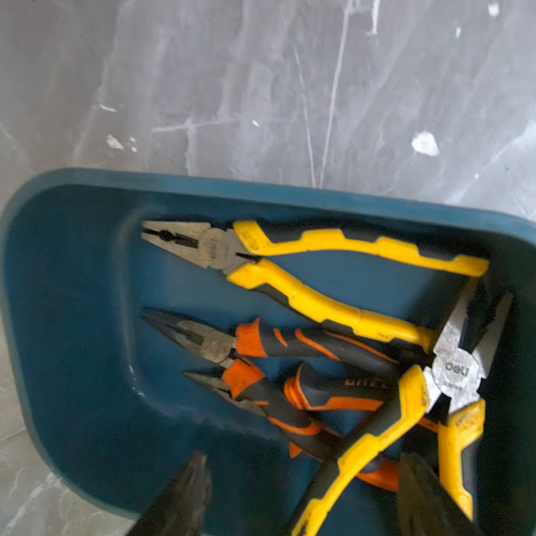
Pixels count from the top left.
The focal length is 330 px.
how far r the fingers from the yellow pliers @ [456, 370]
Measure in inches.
It's 3.6 inches.

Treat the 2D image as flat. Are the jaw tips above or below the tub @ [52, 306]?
In the 2D image, the jaw tips are below the tub @ [52, 306].

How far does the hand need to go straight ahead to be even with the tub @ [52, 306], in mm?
86 millimetres more.

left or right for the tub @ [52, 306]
It's left for the tub @ [52, 306].

